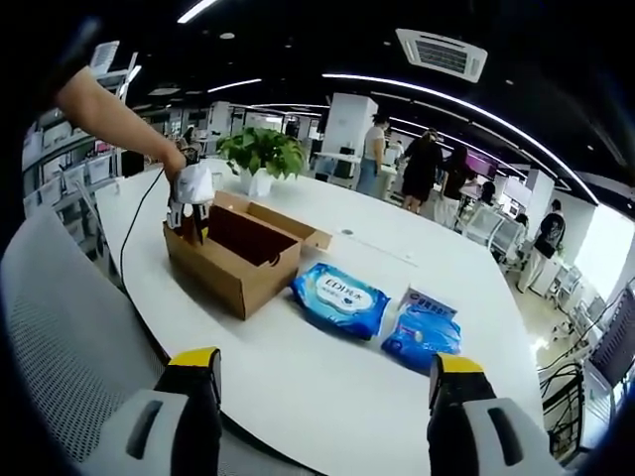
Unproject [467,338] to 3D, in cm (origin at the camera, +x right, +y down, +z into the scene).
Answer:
(31.9, 18.5, 36.4)

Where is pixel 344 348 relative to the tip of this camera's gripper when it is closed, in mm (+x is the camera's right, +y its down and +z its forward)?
(21, 95, 189)

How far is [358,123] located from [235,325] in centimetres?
592.8

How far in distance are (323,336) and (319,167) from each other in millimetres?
4548

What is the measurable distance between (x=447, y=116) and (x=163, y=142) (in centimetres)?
619.8

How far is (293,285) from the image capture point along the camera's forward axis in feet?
1.219

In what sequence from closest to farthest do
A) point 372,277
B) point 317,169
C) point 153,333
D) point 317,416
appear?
point 317,416 < point 153,333 < point 372,277 < point 317,169

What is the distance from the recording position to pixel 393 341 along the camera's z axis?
307 millimetres

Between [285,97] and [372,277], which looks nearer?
[372,277]

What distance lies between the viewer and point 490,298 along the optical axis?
51.6cm

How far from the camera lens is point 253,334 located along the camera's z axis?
11.97 inches

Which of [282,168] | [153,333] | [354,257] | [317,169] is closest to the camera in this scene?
[153,333]

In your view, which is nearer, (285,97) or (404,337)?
(404,337)

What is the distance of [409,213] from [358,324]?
3.051 ft

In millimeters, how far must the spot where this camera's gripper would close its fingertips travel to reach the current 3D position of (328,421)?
177

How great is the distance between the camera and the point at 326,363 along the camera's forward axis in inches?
11.31

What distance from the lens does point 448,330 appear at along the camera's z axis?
29.8cm

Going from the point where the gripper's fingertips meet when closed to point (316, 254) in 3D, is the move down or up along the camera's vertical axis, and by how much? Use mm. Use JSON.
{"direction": "up", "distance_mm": 59}

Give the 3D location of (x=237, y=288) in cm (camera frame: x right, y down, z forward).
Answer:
(-12.7, 4.7, 28.5)

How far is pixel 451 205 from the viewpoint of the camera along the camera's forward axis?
236.6cm

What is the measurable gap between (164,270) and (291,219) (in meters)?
0.361

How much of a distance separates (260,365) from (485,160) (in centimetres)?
370.3

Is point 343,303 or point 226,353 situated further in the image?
point 343,303

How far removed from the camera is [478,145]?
4389mm

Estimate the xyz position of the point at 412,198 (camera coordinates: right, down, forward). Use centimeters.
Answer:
(124.8, -82.0, 275.2)

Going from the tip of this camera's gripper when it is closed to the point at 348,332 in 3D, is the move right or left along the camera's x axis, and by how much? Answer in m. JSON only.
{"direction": "right", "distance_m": 0.029}

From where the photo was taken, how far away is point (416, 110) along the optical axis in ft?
14.521
